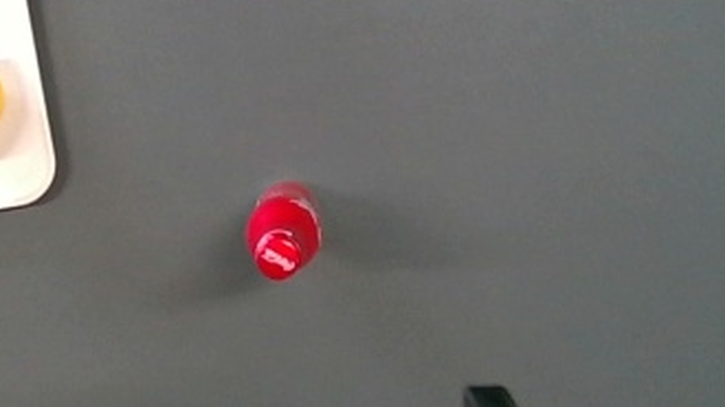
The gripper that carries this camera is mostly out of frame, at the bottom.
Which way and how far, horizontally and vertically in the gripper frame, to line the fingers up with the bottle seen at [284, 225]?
0.025 meters right and 0.072 meters down.
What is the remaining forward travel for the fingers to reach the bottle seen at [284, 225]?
0.395 meters.
